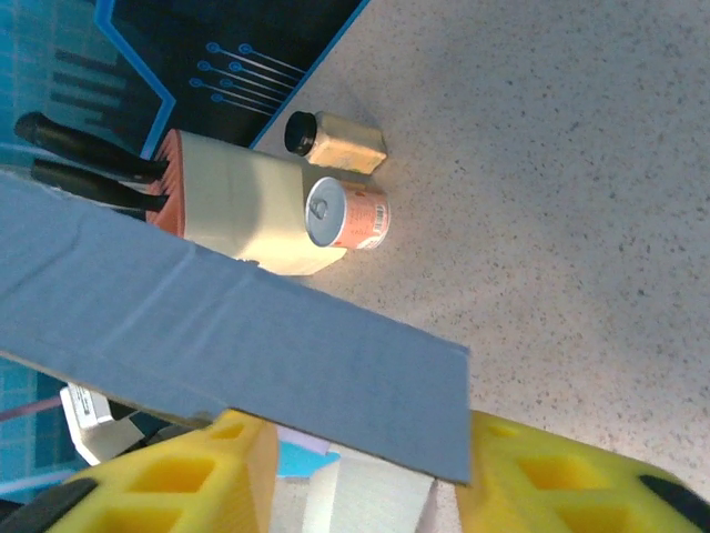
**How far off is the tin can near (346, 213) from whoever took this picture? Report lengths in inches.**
17.2 inches

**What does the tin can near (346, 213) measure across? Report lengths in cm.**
6.6 centimeters

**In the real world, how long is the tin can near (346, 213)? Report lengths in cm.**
9.6 centimeters

